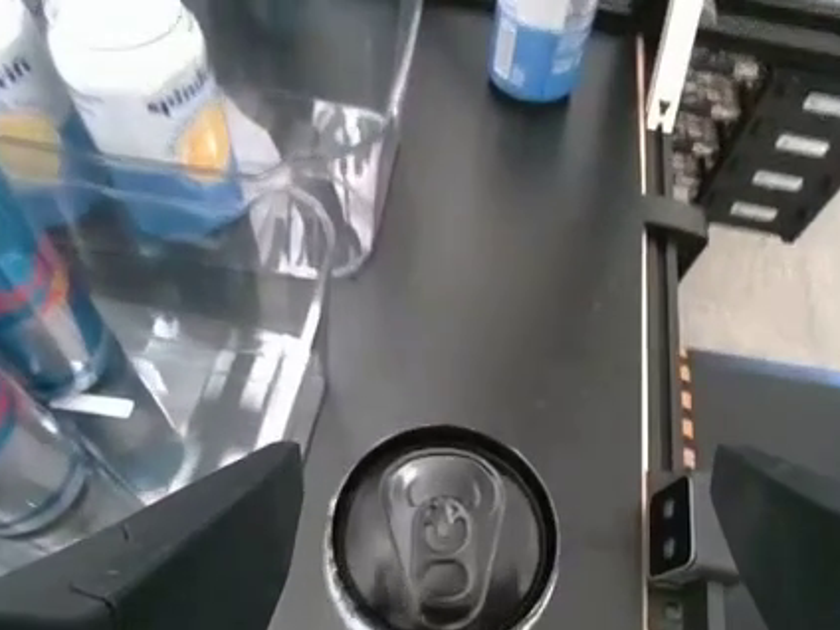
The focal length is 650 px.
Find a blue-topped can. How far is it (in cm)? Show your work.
Location: (547, 66)
Edges: (492, 51), (581, 51)
Apparent size = 581 − 492 = 89 px
Real size ≈ 6.1 cm
Depth = focal length × real size ÷ apparent size = 650 × 6.1 ÷ 89 = 44.6 cm
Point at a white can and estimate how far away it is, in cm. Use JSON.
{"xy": [125, 42], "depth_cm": 27.0}
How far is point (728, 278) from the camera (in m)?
1.396
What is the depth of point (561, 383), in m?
0.351
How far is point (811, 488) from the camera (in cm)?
8.6
